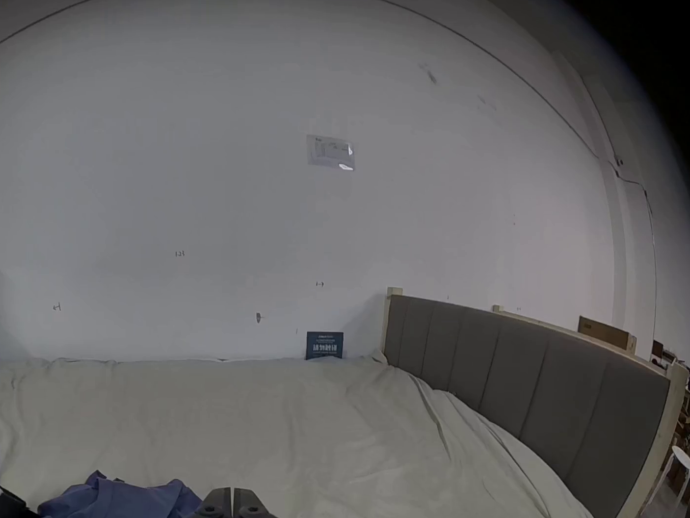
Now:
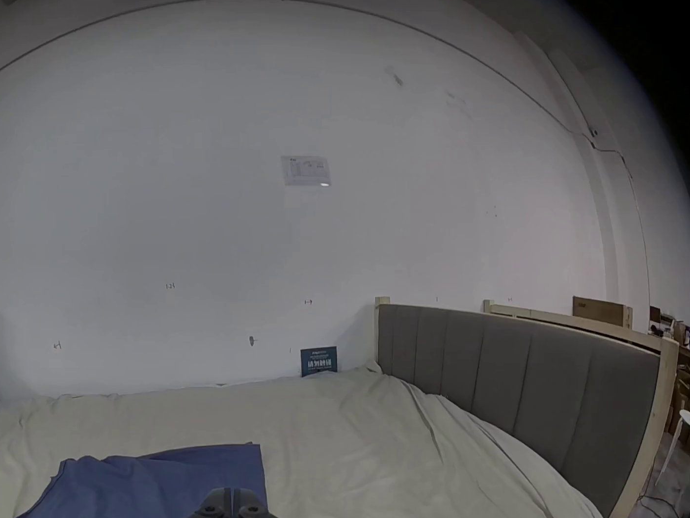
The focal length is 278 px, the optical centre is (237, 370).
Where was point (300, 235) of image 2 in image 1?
[318, 216]
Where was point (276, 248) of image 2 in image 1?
[292, 226]
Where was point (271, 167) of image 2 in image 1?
[295, 145]
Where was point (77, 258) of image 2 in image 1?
[85, 218]
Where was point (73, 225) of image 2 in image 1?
[85, 185]
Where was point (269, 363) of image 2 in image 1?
[274, 342]
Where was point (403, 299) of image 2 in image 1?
[415, 293]
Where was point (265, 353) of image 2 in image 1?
[271, 332]
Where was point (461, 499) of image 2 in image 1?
[467, 497]
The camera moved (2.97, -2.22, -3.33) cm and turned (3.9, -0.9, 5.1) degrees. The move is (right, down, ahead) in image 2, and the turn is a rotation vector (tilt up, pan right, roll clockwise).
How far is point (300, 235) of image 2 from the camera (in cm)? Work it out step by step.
Same point in image 1: (318, 216)
Lens distortion: too large to triangulate
Depth by eye ≈ 113.0 cm
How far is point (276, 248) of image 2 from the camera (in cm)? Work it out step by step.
Same point in image 1: (292, 226)
Lens distortion: too large to triangulate
Depth by eye ≈ 114.5 cm
